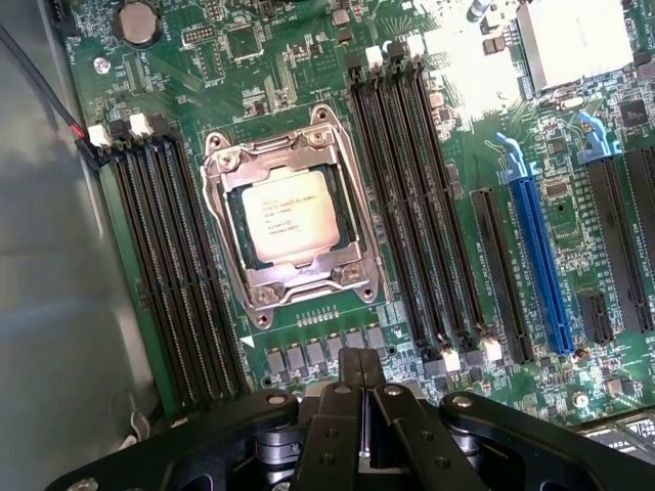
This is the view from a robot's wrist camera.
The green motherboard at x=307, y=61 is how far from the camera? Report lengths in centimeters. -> ~20.4 centimeters
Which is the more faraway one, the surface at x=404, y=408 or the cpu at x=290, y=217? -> the cpu at x=290, y=217
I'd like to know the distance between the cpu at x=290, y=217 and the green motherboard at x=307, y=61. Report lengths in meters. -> ~0.080 meters
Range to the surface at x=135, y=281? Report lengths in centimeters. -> ~20.7 centimeters
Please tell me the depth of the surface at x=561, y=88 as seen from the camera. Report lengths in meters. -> ~0.202 meters
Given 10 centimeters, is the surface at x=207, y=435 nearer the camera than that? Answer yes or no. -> yes
